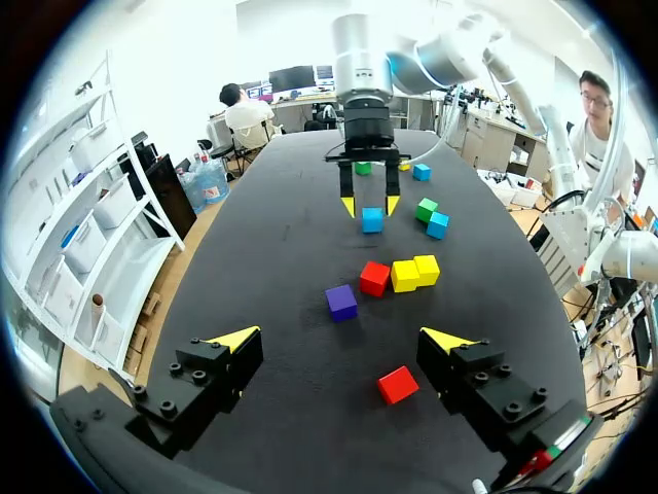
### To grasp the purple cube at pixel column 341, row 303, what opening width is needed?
I'd put it at 32 millimeters.

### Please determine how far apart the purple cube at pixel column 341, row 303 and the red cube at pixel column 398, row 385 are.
112 millimeters

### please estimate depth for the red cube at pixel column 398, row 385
Maybe 175 millimeters.

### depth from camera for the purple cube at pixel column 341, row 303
Roughly 244 millimeters.

